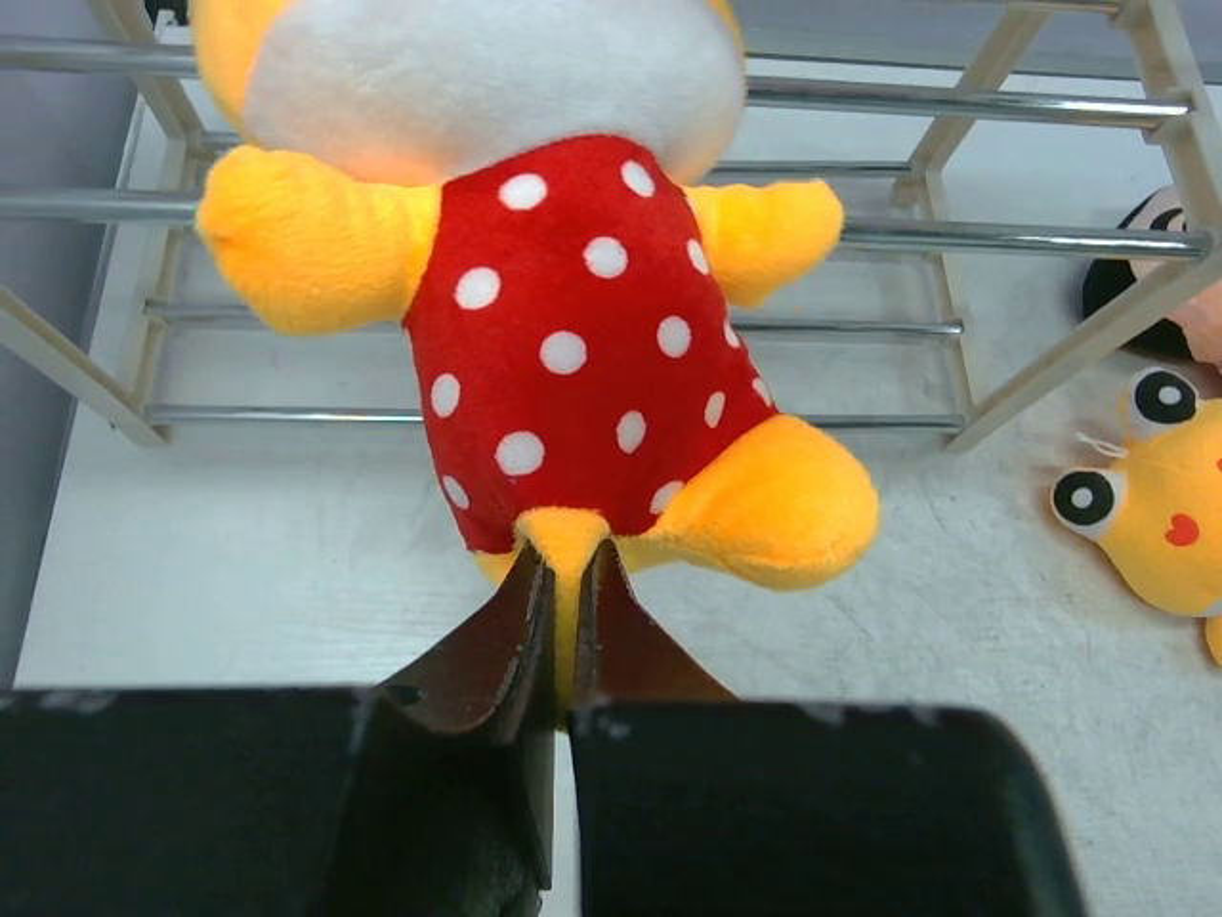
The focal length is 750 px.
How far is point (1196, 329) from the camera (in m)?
0.41
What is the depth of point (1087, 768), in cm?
37.6
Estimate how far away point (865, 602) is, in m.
0.40
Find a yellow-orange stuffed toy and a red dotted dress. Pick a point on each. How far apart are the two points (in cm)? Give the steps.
Yellow-orange stuffed toy: pixel (468, 172), depth: about 13.9 cm
Red dotted dress: pixel (587, 373), depth: about 13.1 cm
Difference across the image: about 4.4 cm
Depth difference = 13.9 - 13.1 = 0.8 cm
Total distance = sqrt(difference across the image^2 + depth difference^2) = sqrt(4.4^2 + 0.8^2) = 4.5 cm
